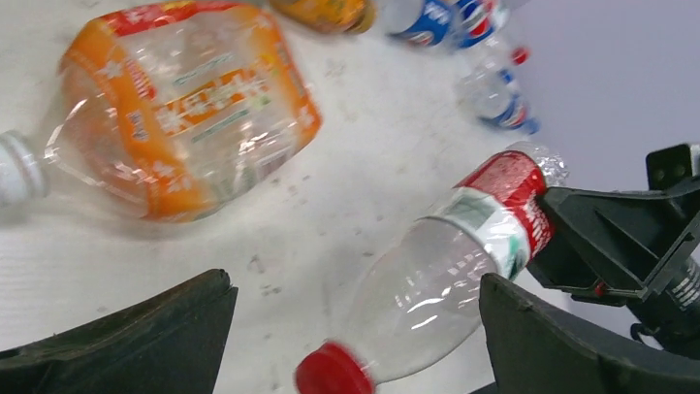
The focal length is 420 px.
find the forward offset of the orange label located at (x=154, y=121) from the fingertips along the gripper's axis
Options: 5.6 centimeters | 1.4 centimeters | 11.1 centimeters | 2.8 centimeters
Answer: 11.1 centimeters
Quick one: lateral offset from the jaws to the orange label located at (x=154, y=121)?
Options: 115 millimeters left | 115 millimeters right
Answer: 115 millimeters left
